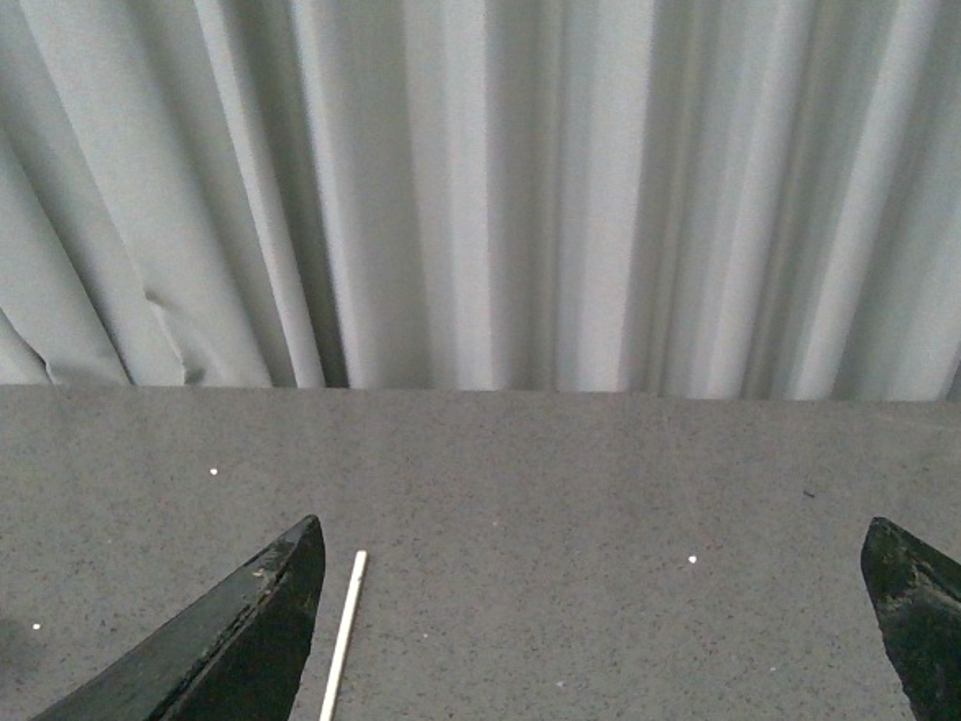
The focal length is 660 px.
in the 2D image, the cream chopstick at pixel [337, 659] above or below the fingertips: Below.
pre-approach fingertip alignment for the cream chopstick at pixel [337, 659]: Left by 0.126 m, down by 0.280 m.
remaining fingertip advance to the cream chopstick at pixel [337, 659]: 0.190 m.
